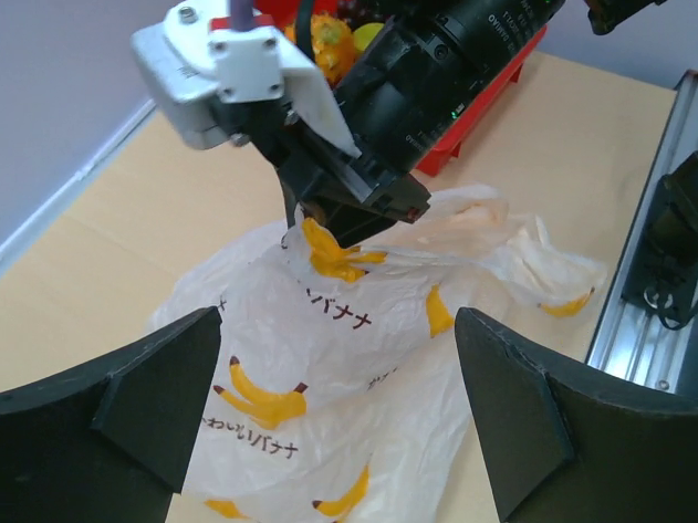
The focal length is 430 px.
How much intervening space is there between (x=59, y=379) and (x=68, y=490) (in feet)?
0.077

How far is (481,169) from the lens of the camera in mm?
597

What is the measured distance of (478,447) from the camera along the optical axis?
0.440 metres

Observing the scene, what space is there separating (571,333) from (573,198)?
0.619 feet

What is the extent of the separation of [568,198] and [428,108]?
44.7cm

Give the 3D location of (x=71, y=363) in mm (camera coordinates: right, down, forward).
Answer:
(-329, 121, 509)

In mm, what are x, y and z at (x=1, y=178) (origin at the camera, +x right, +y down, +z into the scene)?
(-453, -108, 566)

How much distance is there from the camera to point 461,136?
550 millimetres

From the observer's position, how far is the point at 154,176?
0.630 meters

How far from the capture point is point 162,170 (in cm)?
63.4

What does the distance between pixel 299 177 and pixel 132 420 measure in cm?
12.2

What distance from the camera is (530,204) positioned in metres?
0.567

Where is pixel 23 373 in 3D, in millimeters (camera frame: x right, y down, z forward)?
(-385, 132, 508)

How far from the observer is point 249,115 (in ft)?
0.486

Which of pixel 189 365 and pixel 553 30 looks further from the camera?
pixel 553 30

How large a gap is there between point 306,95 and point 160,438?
12.3cm

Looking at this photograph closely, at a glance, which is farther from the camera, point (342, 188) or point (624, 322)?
point (624, 322)

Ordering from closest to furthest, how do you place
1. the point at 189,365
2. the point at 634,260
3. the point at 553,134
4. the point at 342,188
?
the point at 189,365 < the point at 342,188 < the point at 634,260 < the point at 553,134

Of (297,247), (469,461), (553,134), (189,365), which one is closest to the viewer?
(189,365)

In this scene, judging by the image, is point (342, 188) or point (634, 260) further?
point (634, 260)

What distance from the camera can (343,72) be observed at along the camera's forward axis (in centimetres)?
63.2

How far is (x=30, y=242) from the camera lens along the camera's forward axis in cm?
59.6
